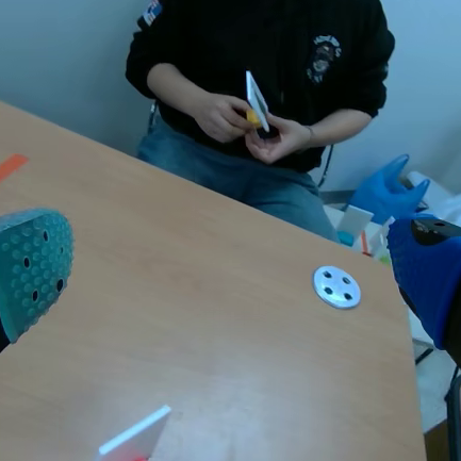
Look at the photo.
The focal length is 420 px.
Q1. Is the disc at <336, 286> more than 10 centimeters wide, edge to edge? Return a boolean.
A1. False

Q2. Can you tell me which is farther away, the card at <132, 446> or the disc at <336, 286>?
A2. The disc

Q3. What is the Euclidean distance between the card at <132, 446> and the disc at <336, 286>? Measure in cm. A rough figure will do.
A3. About 36 centimeters

